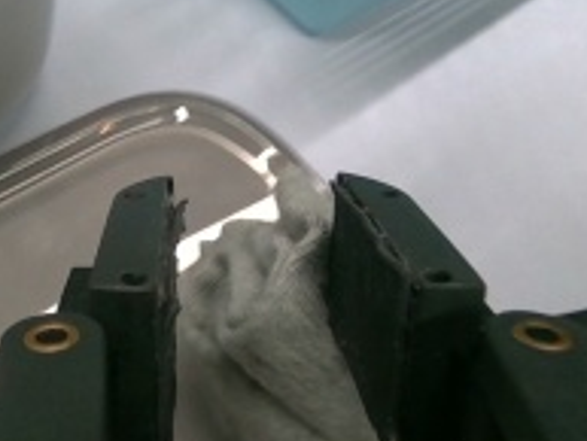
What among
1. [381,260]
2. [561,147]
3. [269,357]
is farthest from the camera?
[561,147]

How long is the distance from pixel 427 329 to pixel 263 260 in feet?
0.179

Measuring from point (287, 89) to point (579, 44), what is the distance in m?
0.120

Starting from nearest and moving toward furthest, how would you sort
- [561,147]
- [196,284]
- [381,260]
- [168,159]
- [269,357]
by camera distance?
1. [381,260]
2. [269,357]
3. [196,284]
4. [168,159]
5. [561,147]

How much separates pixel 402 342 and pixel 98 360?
0.116 feet

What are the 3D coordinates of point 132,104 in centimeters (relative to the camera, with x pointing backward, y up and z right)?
(-17.3, 3.1, -4.4)

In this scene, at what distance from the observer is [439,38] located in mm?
233

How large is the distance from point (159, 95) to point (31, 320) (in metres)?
0.117

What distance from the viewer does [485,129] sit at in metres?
0.217

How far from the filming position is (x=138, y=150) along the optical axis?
0.553 ft

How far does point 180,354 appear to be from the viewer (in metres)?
0.134

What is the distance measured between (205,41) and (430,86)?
74 millimetres

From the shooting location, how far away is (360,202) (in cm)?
9.8

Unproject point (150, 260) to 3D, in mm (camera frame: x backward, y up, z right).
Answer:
(-78, -5, -17)

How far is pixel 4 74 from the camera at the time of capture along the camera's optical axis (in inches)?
5.70

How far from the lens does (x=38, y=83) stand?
17.0 centimetres

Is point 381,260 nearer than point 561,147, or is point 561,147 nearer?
point 381,260

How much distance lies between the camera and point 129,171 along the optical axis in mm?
164

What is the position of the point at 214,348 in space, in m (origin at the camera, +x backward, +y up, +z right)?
(-0.125, -0.024, -0.015)

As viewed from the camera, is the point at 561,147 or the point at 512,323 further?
the point at 561,147

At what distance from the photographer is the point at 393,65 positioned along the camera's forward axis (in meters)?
0.219

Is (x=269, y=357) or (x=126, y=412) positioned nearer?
(x=126, y=412)

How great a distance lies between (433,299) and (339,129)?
4.93 inches
